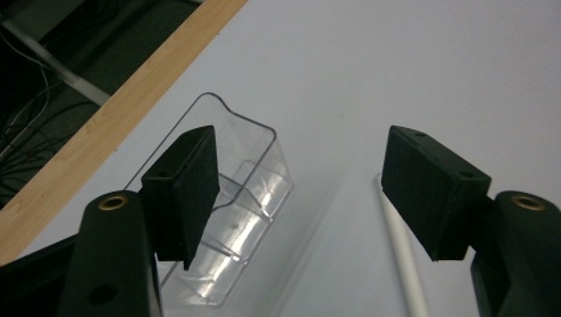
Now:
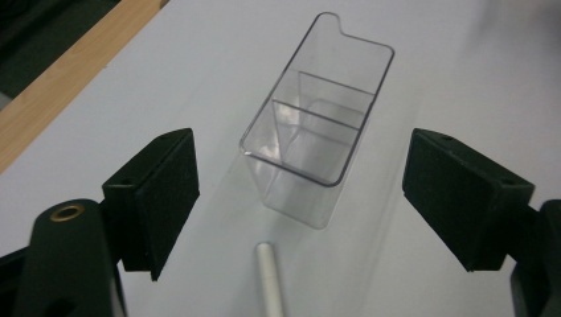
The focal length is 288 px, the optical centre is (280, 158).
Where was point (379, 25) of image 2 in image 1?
out of view
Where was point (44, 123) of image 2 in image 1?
[166, 84]
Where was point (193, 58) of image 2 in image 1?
[296, 24]
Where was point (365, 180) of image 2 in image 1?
[478, 124]
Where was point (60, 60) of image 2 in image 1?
[174, 34]
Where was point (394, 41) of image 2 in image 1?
out of view
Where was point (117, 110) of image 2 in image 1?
[230, 69]
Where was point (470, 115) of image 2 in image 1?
out of view
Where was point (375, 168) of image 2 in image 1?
[487, 113]
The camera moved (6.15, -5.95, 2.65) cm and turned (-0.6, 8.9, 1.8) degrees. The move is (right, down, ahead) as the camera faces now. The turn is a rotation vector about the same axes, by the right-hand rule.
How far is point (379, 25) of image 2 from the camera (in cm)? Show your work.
In image 1: out of view, so can't triangulate
Depth ≈ 34.7 cm
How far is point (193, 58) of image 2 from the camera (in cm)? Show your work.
In image 1: (296, 24)
Lens distortion: small
Without the rotation = (296, 24) rotated by (0.6, -8.9, -1.8) degrees = (247, 20)
Parallax in x = 247 − 193 = 54 px
Pixels from centre = 247 − 280 = -33 px
Depth = (focal length × move right − pixels from centre × move ahead) / parallax = (288 × 6.15 − (-33) × 2.65) / 54 = (1771.2 − (-87.45)) / 54 = 1858.65 / 54 = 34.4 cm
